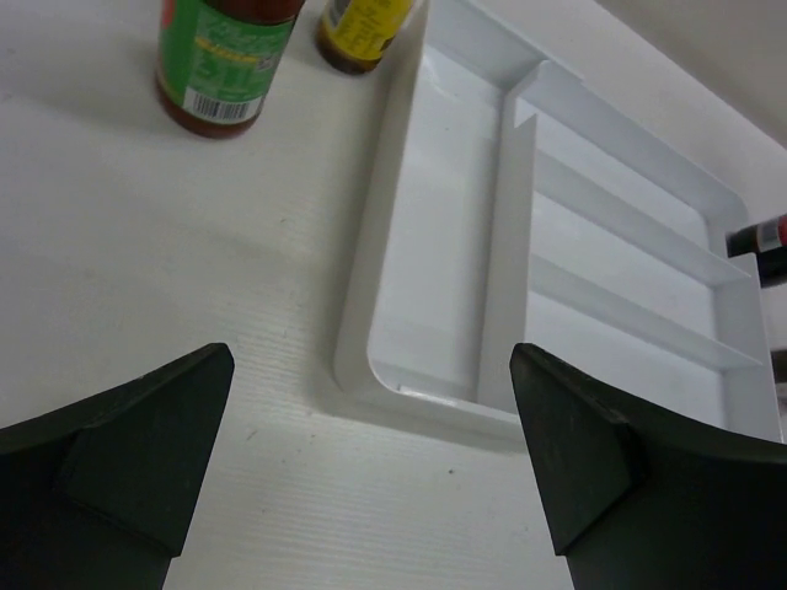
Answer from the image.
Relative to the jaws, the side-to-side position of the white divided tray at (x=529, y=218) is four inches to the right.
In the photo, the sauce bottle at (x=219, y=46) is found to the left of the gripper.
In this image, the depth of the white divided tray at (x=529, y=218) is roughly eleven inches.
